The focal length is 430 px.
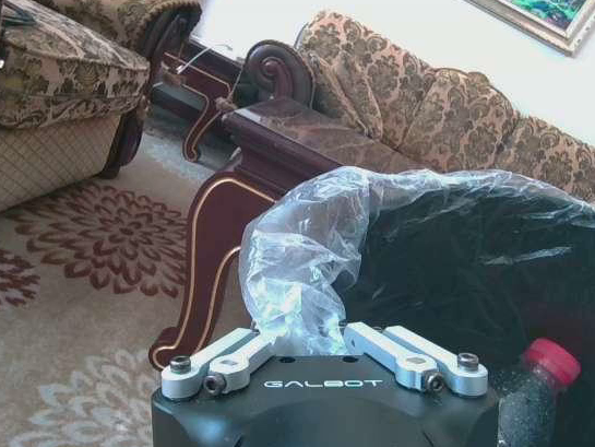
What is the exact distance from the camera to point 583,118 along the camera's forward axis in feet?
8.489

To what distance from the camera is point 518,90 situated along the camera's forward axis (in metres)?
2.566

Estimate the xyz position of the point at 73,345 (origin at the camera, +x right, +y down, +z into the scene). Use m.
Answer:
(-0.406, 0.222, 0.768)

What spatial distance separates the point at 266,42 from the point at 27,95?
1.180 metres

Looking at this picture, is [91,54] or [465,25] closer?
[91,54]

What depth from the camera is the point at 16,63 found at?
0.708 metres

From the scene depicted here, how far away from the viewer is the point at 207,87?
1.882 meters

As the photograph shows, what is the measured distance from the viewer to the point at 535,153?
7.732ft

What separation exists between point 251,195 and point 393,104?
1.838 m

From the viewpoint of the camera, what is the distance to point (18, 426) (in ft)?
1.962

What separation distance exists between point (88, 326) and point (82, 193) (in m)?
0.575

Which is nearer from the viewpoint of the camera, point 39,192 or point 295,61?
point 39,192

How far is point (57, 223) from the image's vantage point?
107.2 cm

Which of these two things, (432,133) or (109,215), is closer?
(109,215)

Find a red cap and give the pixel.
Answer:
[548, 362]

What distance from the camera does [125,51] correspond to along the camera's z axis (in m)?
1.091

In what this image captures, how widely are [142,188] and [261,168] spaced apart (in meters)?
0.958

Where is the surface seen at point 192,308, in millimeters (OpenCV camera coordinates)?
(-187, 152, 765)
